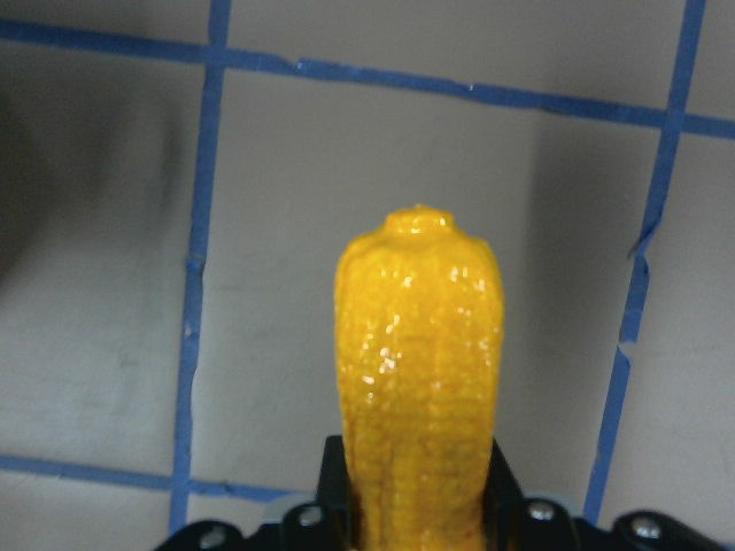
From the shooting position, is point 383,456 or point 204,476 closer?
point 383,456

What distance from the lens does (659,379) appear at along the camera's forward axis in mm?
293

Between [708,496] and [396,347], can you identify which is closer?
[396,347]

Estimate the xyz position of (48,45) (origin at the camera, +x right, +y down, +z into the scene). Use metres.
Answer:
(-0.164, -0.114, 0.266)

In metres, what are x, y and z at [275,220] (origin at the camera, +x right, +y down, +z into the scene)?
(-0.052, -0.027, 0.280)

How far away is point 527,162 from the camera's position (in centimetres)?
27.5

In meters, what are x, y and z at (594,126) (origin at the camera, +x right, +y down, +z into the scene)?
(0.113, -0.075, 0.273)

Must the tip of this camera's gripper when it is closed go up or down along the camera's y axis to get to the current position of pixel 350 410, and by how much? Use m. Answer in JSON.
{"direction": "up", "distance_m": 0.025}

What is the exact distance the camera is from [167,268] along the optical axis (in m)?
0.283

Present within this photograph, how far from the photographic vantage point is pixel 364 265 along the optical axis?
0.441 feet

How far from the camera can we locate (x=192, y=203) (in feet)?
0.913

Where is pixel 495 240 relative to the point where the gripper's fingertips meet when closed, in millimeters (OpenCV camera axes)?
(53, -77, 122)

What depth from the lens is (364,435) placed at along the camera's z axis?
0.133 m

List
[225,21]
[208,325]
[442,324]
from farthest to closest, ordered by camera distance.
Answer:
[208,325], [225,21], [442,324]

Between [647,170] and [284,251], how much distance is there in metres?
0.195

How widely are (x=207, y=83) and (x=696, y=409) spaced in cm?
31.7

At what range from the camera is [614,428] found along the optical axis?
29.8 cm

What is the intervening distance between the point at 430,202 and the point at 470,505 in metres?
0.172

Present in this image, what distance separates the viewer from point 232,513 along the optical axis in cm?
30.5

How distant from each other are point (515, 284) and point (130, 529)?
0.261 m

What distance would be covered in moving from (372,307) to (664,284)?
0.722 feet

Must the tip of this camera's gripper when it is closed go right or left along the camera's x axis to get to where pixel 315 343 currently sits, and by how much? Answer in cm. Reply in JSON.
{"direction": "left", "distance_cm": 4.3}

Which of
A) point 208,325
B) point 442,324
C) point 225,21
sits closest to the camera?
point 442,324

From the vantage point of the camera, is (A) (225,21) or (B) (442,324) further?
(A) (225,21)

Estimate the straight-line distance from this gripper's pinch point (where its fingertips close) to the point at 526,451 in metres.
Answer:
0.164

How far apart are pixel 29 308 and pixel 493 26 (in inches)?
11.24

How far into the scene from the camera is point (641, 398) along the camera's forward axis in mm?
295
